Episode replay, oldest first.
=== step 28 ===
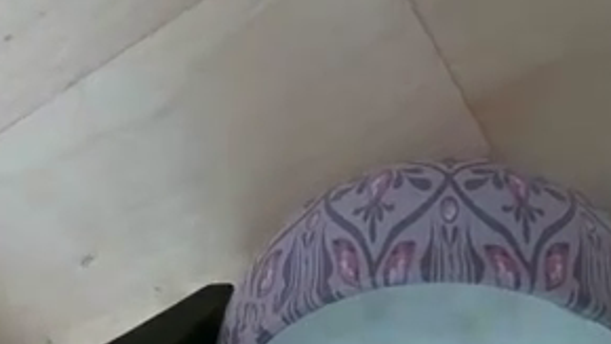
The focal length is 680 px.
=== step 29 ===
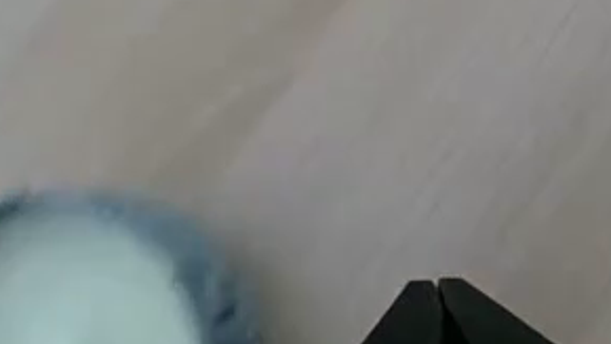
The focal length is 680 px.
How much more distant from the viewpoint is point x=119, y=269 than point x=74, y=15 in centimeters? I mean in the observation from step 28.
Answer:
2.2 centimetres.
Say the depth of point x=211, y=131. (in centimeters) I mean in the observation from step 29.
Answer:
15.0 centimetres.
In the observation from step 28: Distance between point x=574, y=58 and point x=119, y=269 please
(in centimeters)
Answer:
8.5 centimetres.
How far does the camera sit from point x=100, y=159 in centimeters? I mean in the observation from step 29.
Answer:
15.5 centimetres.
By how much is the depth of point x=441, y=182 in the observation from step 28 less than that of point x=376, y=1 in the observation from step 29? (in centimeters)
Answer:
6.5 centimetres.
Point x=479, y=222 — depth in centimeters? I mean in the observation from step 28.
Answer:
7.7 centimetres.
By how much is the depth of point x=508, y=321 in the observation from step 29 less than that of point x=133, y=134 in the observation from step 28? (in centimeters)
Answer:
2.6 centimetres.
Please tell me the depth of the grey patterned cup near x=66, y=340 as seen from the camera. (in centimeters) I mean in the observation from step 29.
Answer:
11.6 centimetres.
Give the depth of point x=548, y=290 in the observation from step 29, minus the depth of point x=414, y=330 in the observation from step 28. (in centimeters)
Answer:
4.1 centimetres.
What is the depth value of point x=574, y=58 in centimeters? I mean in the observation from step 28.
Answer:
9.2 centimetres.
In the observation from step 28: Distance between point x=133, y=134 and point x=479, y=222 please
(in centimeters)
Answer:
6.0 centimetres.
